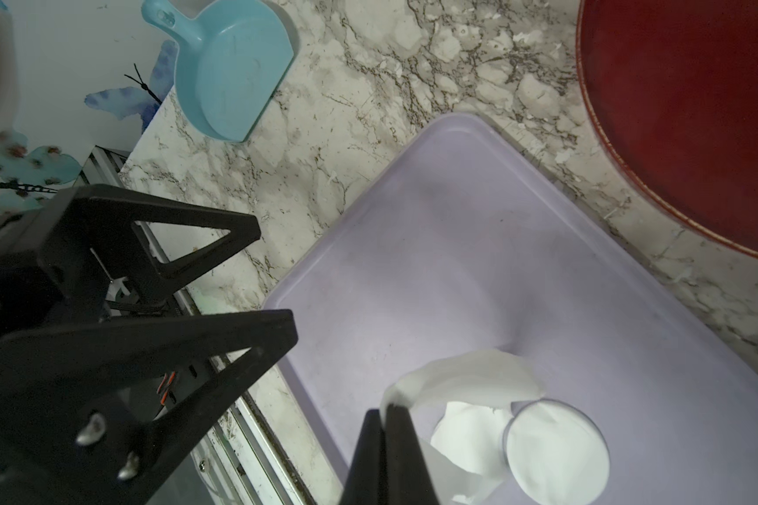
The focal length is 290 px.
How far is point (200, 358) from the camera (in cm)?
9.3
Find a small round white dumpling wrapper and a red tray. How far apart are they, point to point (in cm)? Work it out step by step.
Small round white dumpling wrapper: at (556, 450), depth ≈ 20.3 cm
Red tray: at (688, 70), depth ≈ 19.9 cm
Offset in the image plane ≈ 25.8 cm
Depth offset = 20.3 − 19.9 = 0.4 cm
Straight-line distance = √(offset in the image plane² + depth offset²) = √(25.8² + 0.4²) = 25.8 cm
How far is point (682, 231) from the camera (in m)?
0.19
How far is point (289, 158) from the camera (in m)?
0.31
